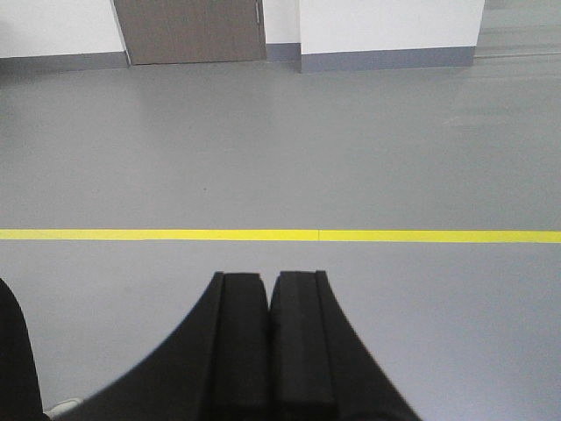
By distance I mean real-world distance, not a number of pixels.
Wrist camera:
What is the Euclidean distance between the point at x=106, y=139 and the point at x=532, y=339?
1.88 meters.

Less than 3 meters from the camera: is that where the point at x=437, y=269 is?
Yes.

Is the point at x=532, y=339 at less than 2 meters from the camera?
Yes.

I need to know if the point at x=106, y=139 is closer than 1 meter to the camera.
No.

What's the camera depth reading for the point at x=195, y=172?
1.80 meters.

